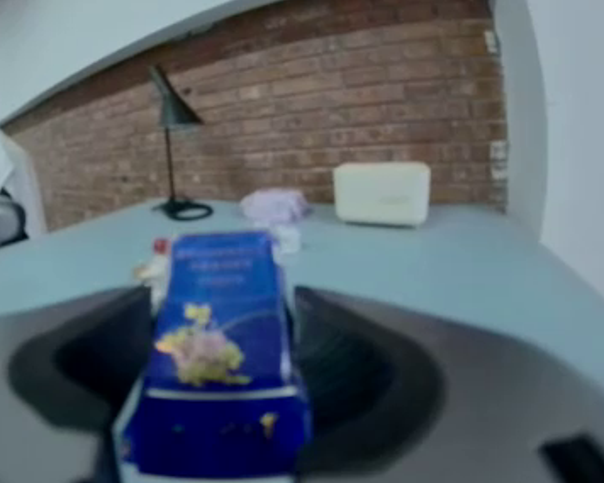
is the camera less than 100 cm away from the surface at (x=409, y=239)
A) Yes
B) No
Answer:
A
Tell me the distance from the viewpoint to the surface at (x=413, y=61).
A) 112.5 cm
B) 387.8 cm
C) 60.6 cm
D) 208.9 cm
Answer:
C
Tell which is farther away: the blue carton at (x=218, y=366) or the surface at (x=73, y=34).
A) the surface at (x=73, y=34)
B) the blue carton at (x=218, y=366)
Answer:
A
